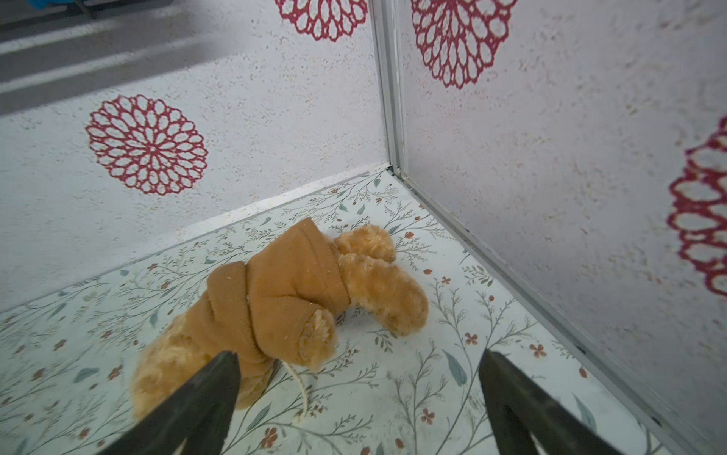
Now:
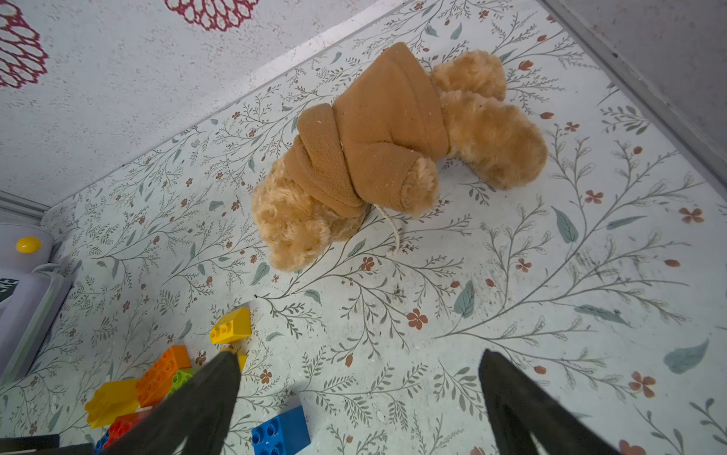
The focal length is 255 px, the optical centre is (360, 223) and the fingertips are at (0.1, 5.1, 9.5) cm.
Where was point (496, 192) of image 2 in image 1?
[398, 338]
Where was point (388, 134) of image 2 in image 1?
[292, 289]
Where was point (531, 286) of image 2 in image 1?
[437, 441]
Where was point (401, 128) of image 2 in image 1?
[305, 283]
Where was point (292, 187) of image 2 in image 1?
[187, 345]
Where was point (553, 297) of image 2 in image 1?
[458, 452]
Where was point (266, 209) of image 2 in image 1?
[149, 374]
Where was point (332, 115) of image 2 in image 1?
[243, 272]
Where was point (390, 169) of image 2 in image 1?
[290, 321]
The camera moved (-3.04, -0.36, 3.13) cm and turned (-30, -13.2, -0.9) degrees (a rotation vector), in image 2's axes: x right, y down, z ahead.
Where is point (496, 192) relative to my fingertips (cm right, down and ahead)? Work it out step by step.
Match in image 1: (398, 338)
Lens distortion: small
Without the rotation = (398, 338) rotated by (30, 13.2, 0.9) degrees = (456, 200)
Shift in x = 456 − 496 = -40 px
Pixels from centre = 456 − 360 = 96 px
Depth = (focal length × move right − pixels from centre × move ahead) ÷ shift = (255 × (-3.04) − 96 × 3.13) ÷ (-40) = (-775.2 − 300.48) ÷ (-40) = -1075.68 ÷ (-40) = 26.9 cm
Right of the camera ≈ 14.4 cm
Down from the camera ≈ -3.0 cm
Offset = (right, down, depth) − fingertips = (14.4, -3.0, 26.9) − (0.1, 5.1, 9.5) = (14.3, -8.1, 17.4) cm
Would closing now pinch that exact spot? no
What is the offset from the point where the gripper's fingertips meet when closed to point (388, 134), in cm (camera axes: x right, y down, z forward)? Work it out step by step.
Match in image 1: (292, 289)
Lens distortion: small
Without the rotation = (292, 289) rotated by (30, 13.2, 0.9) degrees = (353, 151)
Shift in x = 353 − 388 = -35 px
Pixels from centre = 353 − 360 = -7 px
Depth = (focal length × move right − pixels from centre × move ahead) ÷ shift = (255 × (-3.04) − (-7) × 3.13) ÷ (-35) = (-775.2 − (-21.91)) ÷ (-35) = -753.29 ÷ (-35) = 21.5 cm
Right of the camera ≈ 2.3 cm
Down from the camera ≈ -6.9 cm
Offset = (right, down, depth) − fingertips = (2.3, -6.9, 21.5) − (0.1, 5.1, 9.5) = (2.2, -12.0, 12.0) cm
Would closing now pinch that exact spot? no
